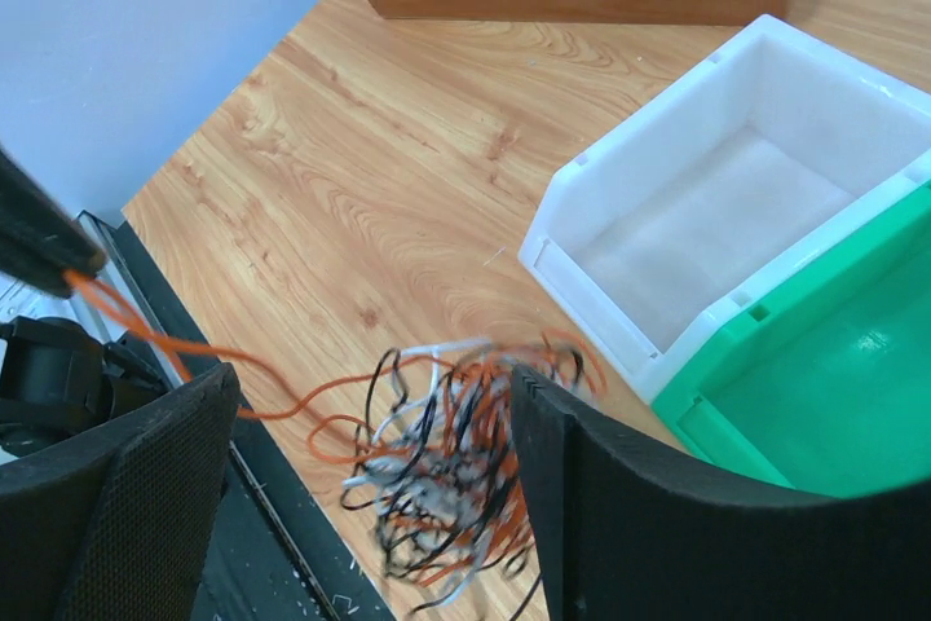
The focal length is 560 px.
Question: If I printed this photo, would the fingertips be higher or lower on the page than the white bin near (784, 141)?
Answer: Lower.

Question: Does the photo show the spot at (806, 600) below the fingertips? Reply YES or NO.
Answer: YES.

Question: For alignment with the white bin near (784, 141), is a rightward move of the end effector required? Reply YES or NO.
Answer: YES.

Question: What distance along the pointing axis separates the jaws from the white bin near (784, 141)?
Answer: 21.2 centimetres.

